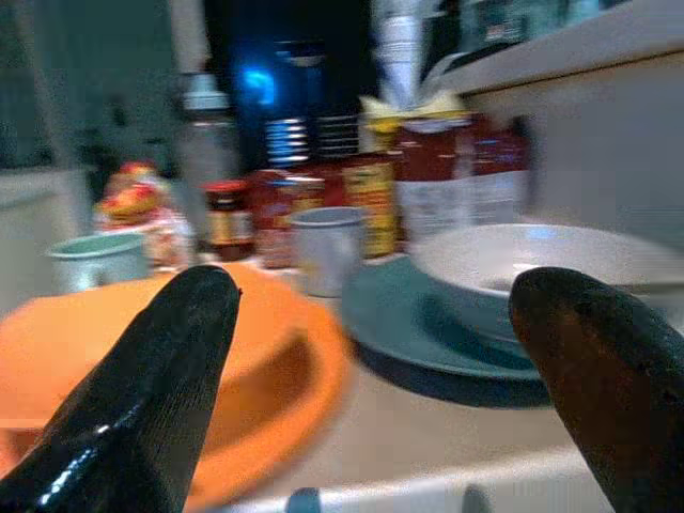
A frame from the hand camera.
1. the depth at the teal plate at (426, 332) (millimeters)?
325 mm
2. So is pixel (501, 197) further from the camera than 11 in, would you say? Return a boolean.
true
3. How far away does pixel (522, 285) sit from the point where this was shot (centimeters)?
9 cm
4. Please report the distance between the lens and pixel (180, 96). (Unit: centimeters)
58 cm
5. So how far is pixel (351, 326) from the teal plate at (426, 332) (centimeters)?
6 cm
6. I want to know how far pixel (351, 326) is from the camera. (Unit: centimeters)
30 cm
